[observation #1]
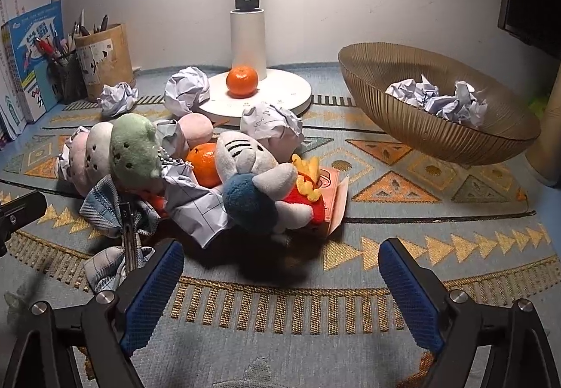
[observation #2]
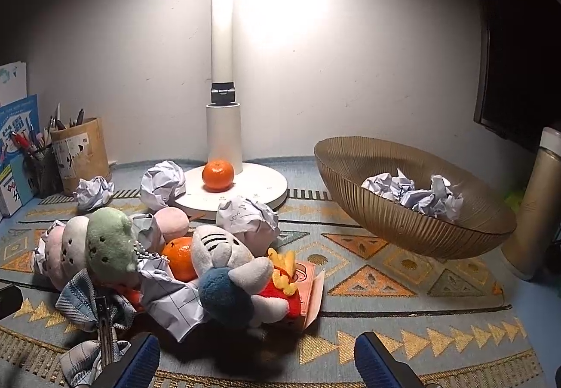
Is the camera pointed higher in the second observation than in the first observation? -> yes
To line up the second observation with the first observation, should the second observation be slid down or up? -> up
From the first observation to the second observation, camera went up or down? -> up
